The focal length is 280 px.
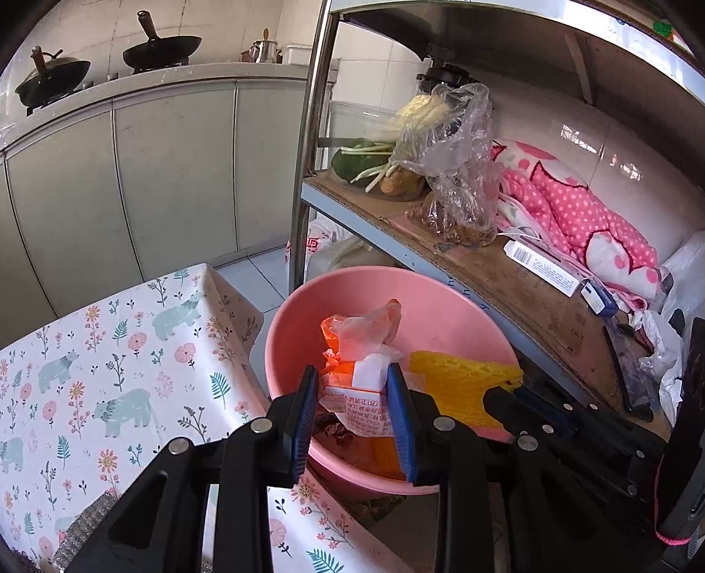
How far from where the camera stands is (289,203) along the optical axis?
109.8cm

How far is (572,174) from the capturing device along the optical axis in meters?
0.41

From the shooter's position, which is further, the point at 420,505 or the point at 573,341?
the point at 420,505

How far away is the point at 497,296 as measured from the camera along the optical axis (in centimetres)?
30.2

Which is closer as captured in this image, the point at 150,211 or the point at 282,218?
the point at 150,211

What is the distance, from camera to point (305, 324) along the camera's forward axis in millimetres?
256

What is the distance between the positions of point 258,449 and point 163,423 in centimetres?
17.3

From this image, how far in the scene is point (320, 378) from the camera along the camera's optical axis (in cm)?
11.7

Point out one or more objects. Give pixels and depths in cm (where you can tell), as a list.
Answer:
- floral cloth [111,358]
- crumpled orange-and-white wrapper [363,358]: 11.9 cm
- pink bin [447,312]: 30.3 cm

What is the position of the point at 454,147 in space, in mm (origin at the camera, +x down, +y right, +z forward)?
(-151, 109, 262)

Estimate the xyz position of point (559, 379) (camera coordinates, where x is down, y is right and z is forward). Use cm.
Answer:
(10.9, 25.4, 25.9)

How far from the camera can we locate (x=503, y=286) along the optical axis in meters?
0.31

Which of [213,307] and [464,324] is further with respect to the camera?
[464,324]

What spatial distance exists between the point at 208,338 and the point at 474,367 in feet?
0.71

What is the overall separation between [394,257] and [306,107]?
1.076 feet

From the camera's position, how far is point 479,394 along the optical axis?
136 mm

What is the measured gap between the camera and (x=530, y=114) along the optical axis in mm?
462

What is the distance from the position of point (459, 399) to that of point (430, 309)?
181mm
